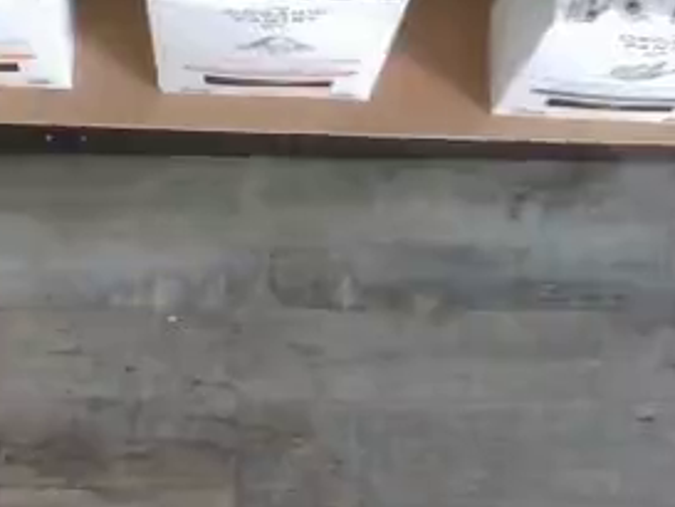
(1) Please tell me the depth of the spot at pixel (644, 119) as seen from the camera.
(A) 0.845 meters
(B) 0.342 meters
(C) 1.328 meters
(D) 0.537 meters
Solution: A
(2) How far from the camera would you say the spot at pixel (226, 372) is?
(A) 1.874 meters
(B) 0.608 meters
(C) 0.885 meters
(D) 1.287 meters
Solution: C
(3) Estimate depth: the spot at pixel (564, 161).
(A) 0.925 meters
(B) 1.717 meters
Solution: A
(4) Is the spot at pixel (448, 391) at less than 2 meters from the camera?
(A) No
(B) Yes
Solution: B
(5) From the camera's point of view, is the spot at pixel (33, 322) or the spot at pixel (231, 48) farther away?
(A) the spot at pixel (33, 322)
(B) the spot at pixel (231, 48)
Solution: A
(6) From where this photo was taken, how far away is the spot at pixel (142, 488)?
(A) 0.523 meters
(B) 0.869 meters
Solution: B
